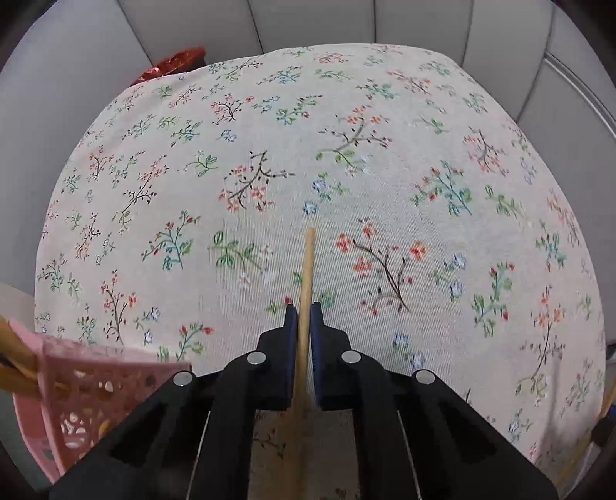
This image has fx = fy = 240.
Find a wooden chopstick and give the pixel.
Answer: (307, 269)
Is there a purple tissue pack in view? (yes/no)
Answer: no
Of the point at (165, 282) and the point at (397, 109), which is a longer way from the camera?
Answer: the point at (397, 109)
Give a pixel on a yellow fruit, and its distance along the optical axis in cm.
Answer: This image doesn't seem to have a yellow fruit in it.
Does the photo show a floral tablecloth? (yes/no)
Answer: yes
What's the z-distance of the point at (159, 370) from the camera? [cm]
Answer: around 9.4 centimeters
